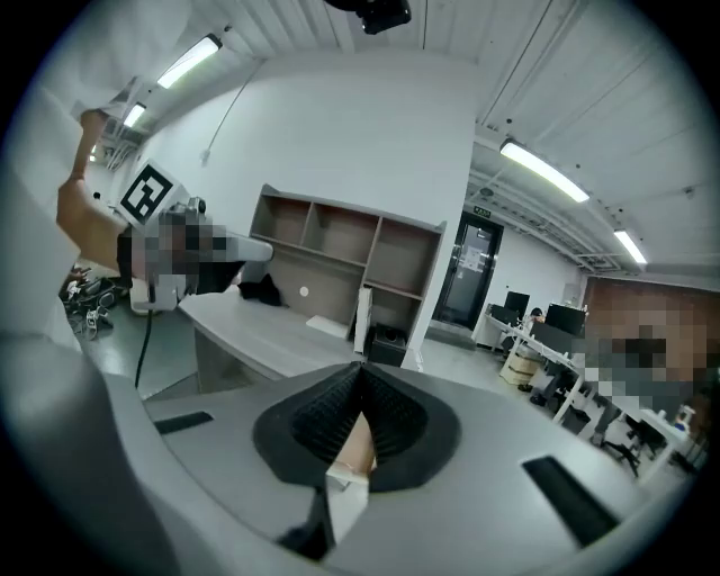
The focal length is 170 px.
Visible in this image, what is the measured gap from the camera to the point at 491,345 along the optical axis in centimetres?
320.8

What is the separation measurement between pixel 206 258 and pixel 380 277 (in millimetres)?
695

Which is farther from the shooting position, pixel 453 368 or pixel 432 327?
pixel 432 327

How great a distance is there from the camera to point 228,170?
889mm

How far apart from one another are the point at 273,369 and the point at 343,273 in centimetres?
51.9

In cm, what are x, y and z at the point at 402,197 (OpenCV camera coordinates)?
(18.5, -40.3, 75.1)

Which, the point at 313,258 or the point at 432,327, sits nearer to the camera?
the point at 313,258

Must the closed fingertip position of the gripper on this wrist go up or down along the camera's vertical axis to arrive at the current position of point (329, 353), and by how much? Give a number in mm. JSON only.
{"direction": "down", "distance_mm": 204}

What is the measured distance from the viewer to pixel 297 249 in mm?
840

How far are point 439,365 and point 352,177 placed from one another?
2660 mm

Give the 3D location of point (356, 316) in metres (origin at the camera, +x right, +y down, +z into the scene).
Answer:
(-0.031, 0.148, 0.712)

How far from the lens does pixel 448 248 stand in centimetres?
73.8

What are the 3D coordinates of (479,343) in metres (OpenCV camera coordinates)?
(2.617, 1.392, 3.261)

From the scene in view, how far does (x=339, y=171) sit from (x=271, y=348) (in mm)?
856

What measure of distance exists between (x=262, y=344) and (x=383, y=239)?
652mm

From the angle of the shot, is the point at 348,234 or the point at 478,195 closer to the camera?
the point at 348,234

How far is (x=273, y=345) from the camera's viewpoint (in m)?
0.513

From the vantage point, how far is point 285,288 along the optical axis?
2.877 ft

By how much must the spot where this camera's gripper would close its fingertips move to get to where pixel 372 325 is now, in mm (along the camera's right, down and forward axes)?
(54, 164, 716)

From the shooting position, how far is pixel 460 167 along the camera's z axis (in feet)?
2.273

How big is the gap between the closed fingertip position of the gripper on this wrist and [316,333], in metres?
0.641

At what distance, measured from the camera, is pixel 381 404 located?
85 millimetres

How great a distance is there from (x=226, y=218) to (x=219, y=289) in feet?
3.652

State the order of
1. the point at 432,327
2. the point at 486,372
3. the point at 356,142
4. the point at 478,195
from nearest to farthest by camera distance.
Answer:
the point at 356,142 → the point at 486,372 → the point at 478,195 → the point at 432,327

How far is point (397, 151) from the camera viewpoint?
729mm

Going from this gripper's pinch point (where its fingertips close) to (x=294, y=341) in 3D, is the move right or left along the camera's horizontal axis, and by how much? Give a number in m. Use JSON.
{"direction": "left", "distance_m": 0.248}

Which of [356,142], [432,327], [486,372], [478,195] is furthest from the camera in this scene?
[432,327]
